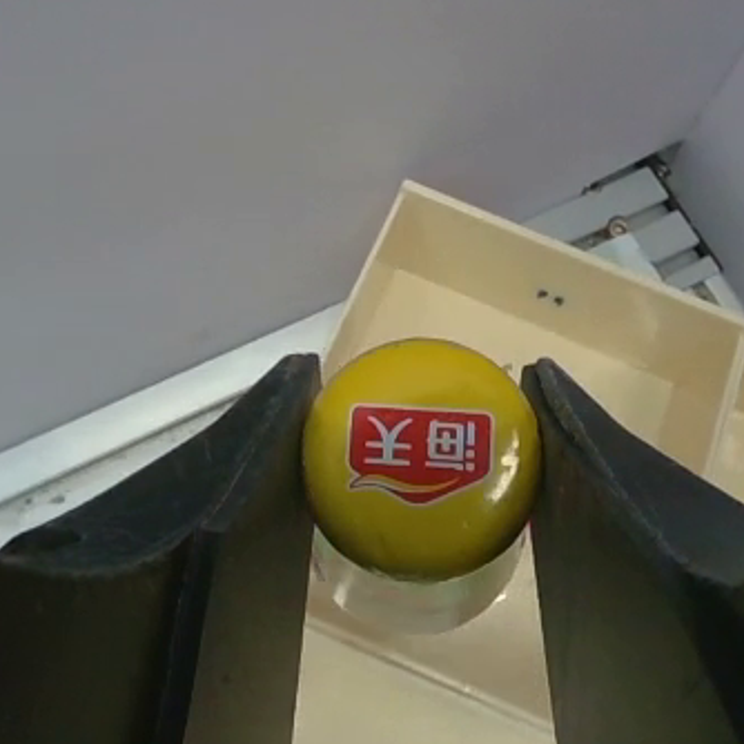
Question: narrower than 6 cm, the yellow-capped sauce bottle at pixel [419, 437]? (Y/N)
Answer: Y

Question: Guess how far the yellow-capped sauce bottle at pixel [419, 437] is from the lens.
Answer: In this image, the depth of the yellow-capped sauce bottle at pixel [419, 437] is roughly 4.3 in.

